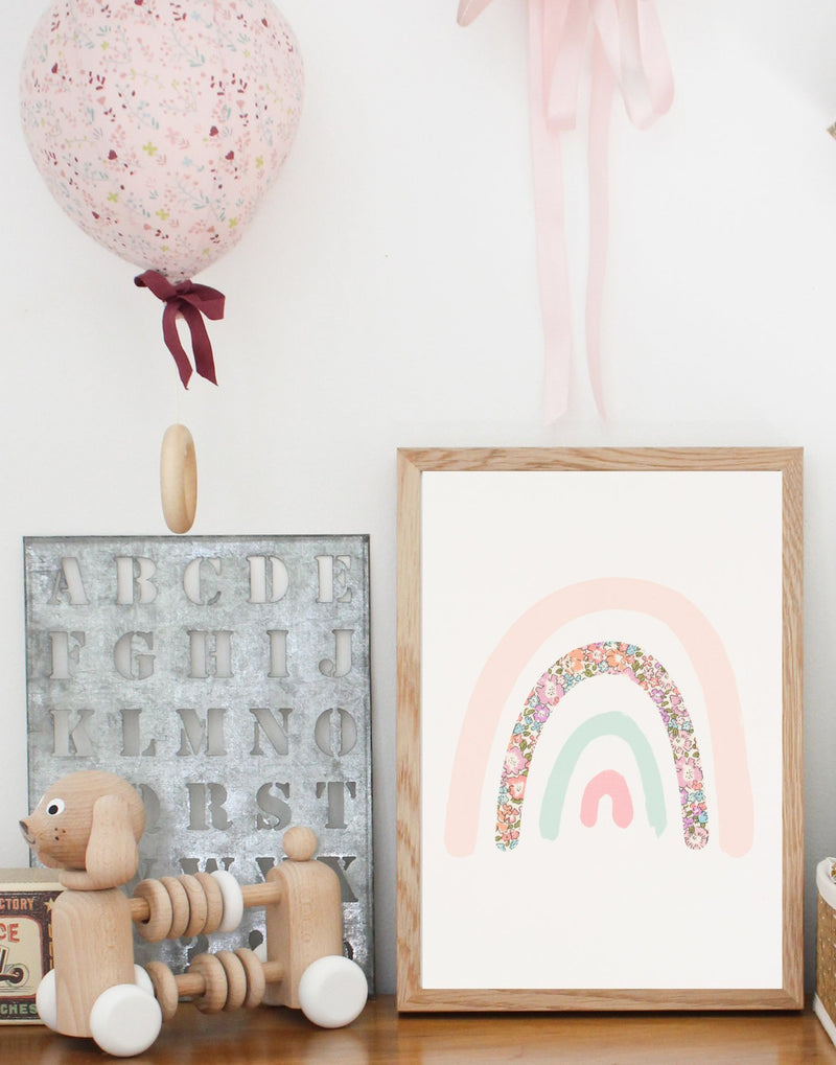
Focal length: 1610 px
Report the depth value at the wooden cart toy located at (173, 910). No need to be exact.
872 millimetres

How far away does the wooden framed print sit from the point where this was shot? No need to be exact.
931 millimetres

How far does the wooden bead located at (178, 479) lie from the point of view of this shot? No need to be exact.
889 millimetres

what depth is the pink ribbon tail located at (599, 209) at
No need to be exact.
943 millimetres

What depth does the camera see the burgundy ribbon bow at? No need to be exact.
892 millimetres

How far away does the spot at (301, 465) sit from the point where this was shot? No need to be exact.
957 millimetres

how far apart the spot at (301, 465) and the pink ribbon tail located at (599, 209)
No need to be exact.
230 millimetres

